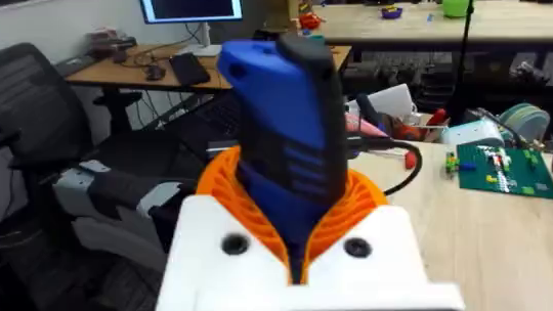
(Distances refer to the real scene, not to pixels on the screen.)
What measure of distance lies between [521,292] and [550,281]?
0.05 m

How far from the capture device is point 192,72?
1.73 metres

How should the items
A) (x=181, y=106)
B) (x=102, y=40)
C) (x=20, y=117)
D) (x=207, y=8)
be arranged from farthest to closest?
(x=181, y=106) → (x=102, y=40) → (x=207, y=8) → (x=20, y=117)

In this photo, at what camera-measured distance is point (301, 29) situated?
2301 millimetres

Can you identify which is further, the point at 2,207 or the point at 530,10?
the point at 530,10

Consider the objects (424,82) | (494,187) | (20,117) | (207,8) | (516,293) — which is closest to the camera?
(516,293)

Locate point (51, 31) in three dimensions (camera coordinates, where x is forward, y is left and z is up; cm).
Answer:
(218.5, 130.7, 72.6)

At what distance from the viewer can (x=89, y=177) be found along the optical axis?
1.593 ft

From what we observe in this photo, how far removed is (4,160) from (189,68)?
118.2 cm

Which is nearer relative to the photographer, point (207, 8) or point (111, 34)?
point (207, 8)

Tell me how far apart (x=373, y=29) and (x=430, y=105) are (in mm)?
722

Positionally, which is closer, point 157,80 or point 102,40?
point 157,80

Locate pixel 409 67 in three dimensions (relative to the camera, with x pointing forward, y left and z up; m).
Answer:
(2.897, -1.038, 0.695)

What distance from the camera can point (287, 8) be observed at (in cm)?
227.9

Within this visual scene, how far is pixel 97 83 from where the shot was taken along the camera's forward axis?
1.81 m

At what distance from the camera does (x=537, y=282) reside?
1.689 ft

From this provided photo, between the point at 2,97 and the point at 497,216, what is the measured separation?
1765 millimetres

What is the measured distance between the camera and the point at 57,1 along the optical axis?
221.8cm

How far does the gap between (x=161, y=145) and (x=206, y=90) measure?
0.44m

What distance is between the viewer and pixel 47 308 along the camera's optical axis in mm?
1680

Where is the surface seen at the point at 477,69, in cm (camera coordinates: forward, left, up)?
(246.4, -134.6, 58.0)

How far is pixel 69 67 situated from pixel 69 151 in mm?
838

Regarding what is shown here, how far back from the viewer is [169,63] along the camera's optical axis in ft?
6.37
